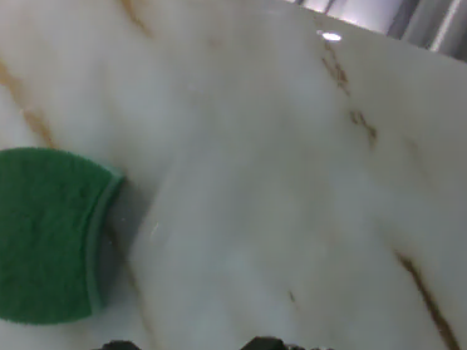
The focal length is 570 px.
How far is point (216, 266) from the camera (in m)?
0.343
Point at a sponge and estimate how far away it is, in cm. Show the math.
Position in the image: (32, 284)
Edges: (27, 322), (53, 149)
Span in the image = √((53 - 27)² + (322 - 149)²) = 175 px
True span ≈ 10.1 cm
Depth = focal length · true span / span in the image = 570 · 10.1 / 175 = 32.9 cm
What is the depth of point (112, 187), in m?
0.339
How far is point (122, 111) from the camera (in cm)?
35.5
